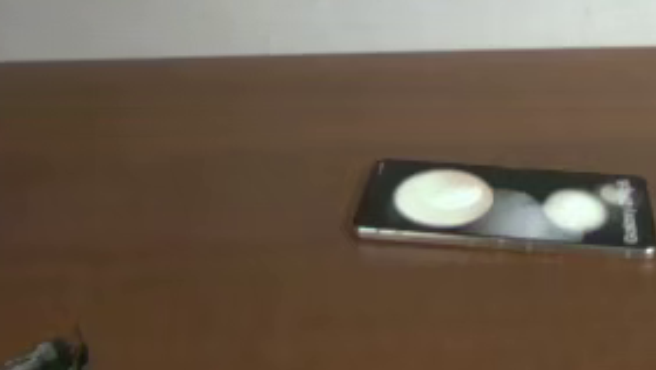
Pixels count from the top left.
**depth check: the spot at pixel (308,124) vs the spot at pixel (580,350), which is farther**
The spot at pixel (308,124).

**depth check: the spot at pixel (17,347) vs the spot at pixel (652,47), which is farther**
The spot at pixel (652,47).

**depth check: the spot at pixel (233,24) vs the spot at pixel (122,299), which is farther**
The spot at pixel (233,24).

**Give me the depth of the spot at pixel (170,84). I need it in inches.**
Approximately 24.4 inches.

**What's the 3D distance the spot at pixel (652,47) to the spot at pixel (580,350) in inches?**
Approximately 14.4 inches.

